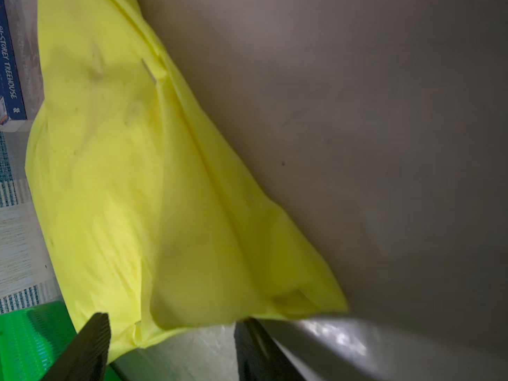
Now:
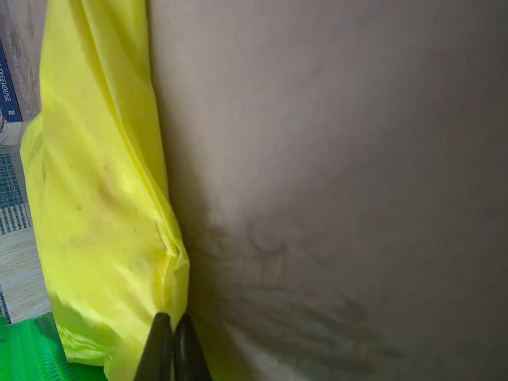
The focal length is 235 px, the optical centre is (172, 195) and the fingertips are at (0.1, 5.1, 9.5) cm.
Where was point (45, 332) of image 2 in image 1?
[39, 330]
